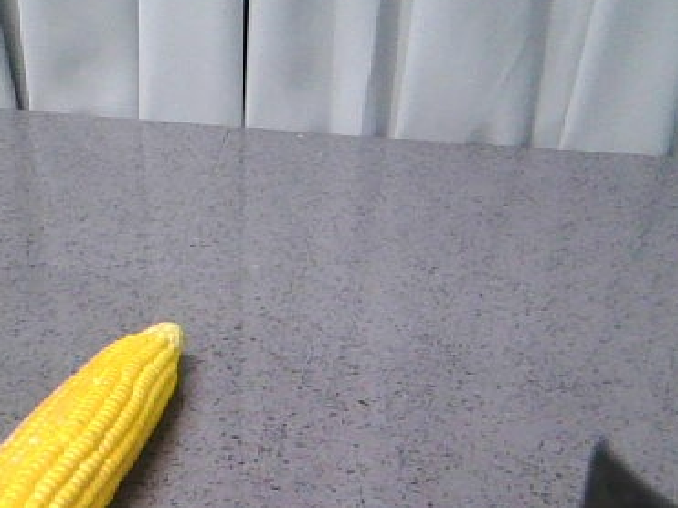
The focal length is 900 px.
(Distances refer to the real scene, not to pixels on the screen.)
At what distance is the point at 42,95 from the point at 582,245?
465 millimetres

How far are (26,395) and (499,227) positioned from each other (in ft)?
1.155

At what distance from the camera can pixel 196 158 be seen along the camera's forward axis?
720 mm

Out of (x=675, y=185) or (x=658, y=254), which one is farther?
(x=675, y=185)

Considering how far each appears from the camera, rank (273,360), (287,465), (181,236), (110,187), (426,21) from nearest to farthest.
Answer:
1. (287,465)
2. (273,360)
3. (181,236)
4. (110,187)
5. (426,21)

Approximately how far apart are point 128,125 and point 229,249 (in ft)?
0.744

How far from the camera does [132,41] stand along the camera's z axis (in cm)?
76.1

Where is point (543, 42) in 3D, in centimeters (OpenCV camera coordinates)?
(15.8, -16.4, 73.5)

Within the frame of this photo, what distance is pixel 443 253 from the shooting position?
2.016 feet

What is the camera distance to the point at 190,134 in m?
0.760

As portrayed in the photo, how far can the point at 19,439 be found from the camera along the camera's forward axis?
35.7 centimetres

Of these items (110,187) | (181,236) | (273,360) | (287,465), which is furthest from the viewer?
(110,187)

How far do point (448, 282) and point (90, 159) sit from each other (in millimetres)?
306

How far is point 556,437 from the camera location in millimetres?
459

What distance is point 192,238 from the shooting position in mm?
606

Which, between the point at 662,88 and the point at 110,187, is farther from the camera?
the point at 662,88

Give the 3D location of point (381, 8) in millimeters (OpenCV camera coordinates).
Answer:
(32, -193, 729)

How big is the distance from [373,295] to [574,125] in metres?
0.296

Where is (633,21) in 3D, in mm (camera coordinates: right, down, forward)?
(221, -175, 721)

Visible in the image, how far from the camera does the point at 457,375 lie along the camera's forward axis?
1.627 feet

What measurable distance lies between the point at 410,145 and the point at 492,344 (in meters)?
0.288

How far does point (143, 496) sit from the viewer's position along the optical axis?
39.7cm

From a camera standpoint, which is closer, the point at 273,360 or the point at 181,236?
the point at 273,360
